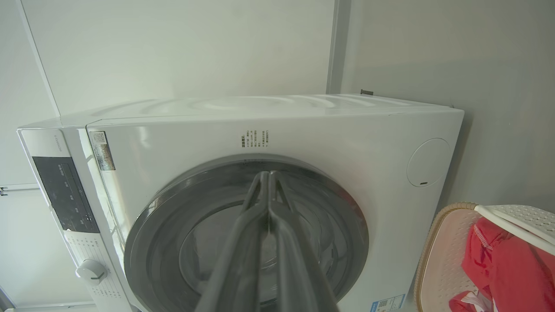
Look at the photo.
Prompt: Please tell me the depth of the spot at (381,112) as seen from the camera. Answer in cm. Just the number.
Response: 36.6

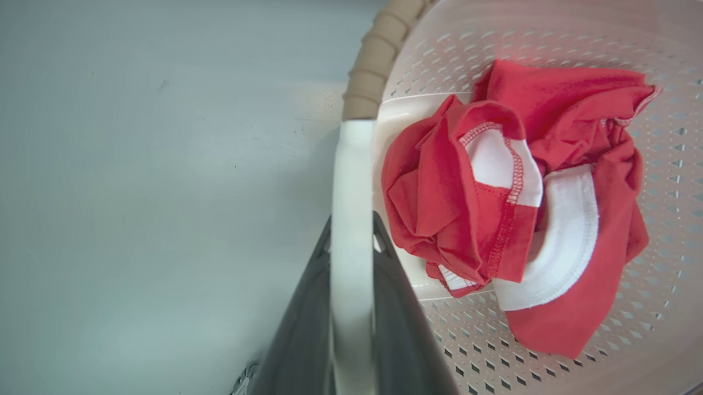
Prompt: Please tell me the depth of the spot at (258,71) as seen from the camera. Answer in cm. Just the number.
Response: 27.2

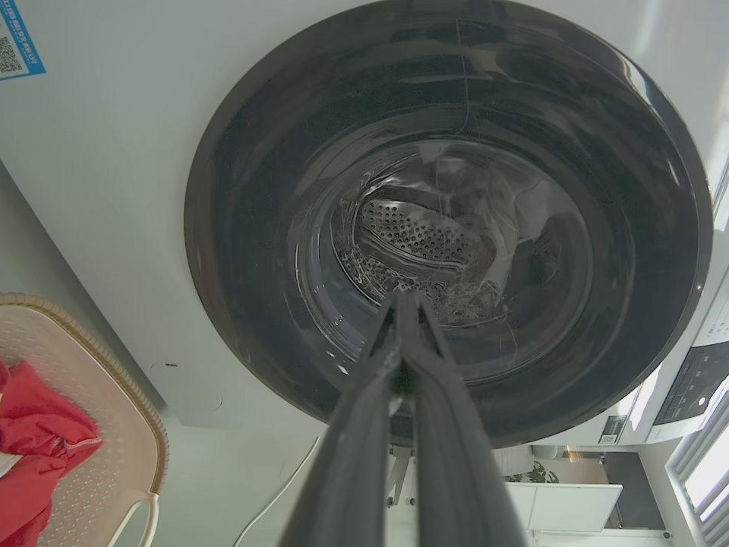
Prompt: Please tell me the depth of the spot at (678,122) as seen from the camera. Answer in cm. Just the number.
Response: 23.0

